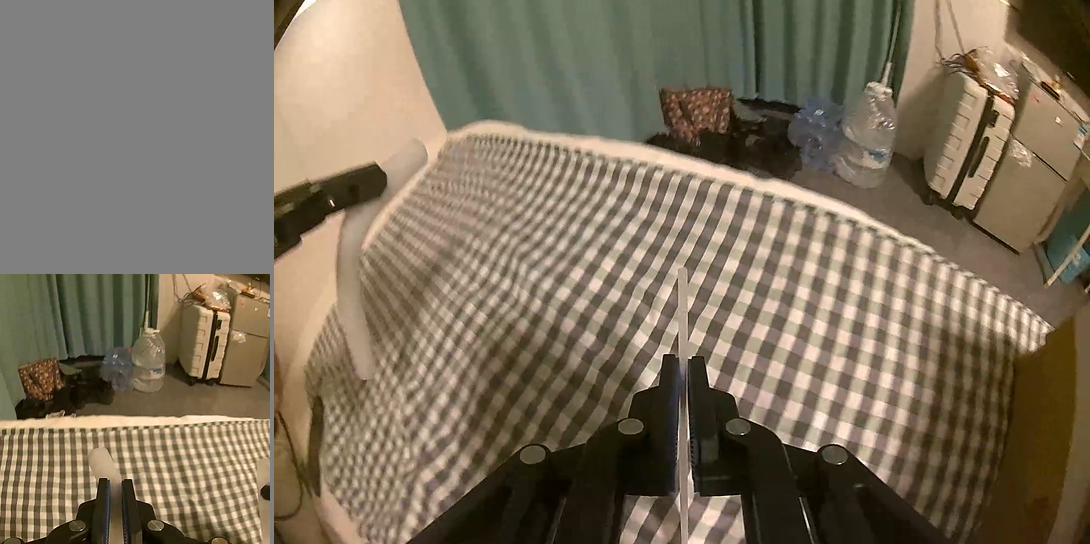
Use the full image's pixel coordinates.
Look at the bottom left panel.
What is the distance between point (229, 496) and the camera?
275 millimetres

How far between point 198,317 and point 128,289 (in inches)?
25.94

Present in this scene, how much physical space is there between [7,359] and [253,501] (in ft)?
4.065

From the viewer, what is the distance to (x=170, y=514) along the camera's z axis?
0.253m

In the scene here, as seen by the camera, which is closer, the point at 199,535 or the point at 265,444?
the point at 199,535

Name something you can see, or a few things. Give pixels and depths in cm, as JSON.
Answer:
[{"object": "small fridge", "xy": [248, 342], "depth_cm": 145.5}, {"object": "curved white plastic strip", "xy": [103, 463], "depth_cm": 12.9}, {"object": "grey-and-white checked cloth", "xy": [3, 489], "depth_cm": 25.0}, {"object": "white suitcase", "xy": [203, 345], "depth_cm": 147.5}]

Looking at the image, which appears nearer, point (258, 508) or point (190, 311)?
point (258, 508)

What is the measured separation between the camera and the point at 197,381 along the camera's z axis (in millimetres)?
1705

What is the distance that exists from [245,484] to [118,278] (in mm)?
1769

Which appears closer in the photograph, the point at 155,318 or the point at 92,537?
the point at 92,537

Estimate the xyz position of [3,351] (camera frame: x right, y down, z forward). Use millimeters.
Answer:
(-705, -338, 953)

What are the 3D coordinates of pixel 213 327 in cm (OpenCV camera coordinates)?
(58.0, -60.6, 138.2)

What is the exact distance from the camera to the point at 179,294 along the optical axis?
1.602 metres

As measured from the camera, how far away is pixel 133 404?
142.1cm

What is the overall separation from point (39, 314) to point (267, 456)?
5.530 feet

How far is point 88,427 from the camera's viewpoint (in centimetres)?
35.2

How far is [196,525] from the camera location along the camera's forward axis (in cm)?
24.2

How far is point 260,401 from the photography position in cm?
160.3
